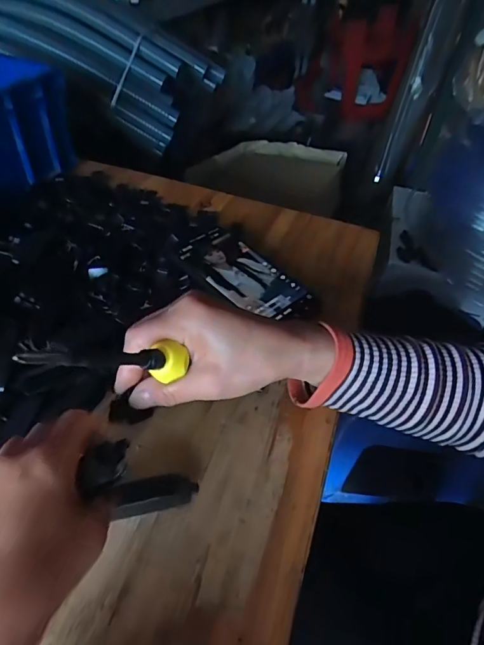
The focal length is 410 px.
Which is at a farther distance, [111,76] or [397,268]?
[397,268]

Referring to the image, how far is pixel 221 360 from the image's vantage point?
0.252 m

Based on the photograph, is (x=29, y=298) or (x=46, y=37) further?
(x=46, y=37)

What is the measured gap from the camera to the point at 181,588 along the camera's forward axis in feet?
0.820

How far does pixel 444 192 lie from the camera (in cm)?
90.9

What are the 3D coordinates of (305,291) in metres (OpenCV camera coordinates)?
(0.065, -0.032, 0.427)

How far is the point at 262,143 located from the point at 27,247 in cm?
88.2

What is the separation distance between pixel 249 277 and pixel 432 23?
3.054 feet

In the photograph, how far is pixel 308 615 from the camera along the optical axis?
0.332 meters

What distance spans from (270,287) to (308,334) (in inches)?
6.03

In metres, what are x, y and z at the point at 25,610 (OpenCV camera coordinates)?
(-0.087, 0.116, 0.167)

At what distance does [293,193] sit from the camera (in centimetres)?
118.1

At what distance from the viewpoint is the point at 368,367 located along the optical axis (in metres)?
0.287

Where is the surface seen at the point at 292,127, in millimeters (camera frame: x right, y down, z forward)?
(247, -952, 2028)

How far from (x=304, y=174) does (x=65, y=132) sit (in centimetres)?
71.3

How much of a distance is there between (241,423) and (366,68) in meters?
2.459

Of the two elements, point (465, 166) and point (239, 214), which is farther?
point (465, 166)

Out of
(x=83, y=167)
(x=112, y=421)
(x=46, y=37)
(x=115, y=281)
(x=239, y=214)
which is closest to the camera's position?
(x=112, y=421)

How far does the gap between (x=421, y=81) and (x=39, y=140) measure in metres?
0.884

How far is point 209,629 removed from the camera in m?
0.237

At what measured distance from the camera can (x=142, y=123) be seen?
0.793m

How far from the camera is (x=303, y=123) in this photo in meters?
1.985

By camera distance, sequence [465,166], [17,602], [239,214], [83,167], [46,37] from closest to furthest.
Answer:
[17,602] → [239,214] → [83,167] → [46,37] → [465,166]
